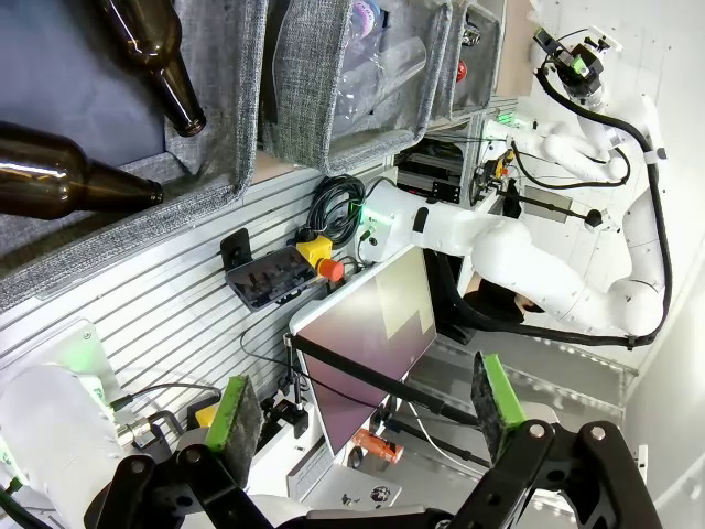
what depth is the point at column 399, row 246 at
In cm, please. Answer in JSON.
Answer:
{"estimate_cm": 93.7}
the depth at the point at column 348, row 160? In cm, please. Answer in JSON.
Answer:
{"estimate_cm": 41.3}
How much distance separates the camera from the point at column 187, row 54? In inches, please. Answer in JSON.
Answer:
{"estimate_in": 10.7}
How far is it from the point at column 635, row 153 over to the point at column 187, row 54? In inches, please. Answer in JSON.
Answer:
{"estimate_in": 139.5}
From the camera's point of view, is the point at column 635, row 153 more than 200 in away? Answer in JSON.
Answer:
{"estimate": false}
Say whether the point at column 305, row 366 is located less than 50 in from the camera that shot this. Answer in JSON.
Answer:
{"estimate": true}
